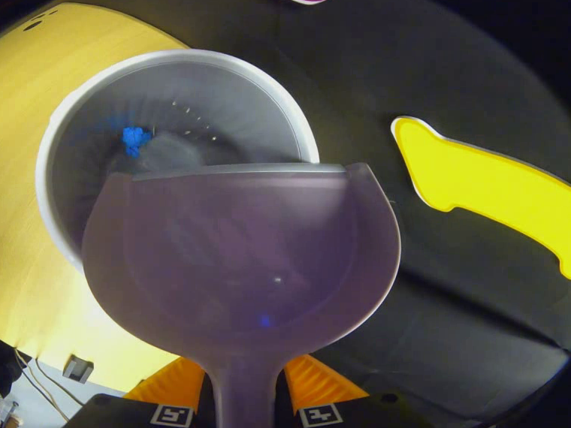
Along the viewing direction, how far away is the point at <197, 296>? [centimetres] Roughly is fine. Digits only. 14
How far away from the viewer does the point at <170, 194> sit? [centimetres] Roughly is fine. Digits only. 16
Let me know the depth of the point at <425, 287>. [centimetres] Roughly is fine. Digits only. 46
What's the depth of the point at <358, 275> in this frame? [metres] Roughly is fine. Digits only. 0.15
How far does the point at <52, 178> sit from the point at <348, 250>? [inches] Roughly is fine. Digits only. 9
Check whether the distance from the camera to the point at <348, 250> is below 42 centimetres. yes
